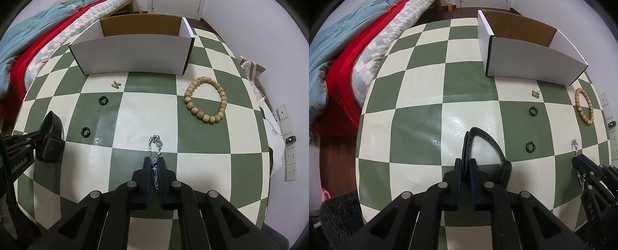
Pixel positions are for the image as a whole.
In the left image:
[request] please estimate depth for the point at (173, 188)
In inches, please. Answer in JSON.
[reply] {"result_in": 2.7}
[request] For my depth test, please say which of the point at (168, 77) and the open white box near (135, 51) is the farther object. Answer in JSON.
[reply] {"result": "point at (168, 77)"}
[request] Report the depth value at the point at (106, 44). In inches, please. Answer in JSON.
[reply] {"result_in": 4.7}
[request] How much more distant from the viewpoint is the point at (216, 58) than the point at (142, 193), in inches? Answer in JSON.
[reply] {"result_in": 5.3}
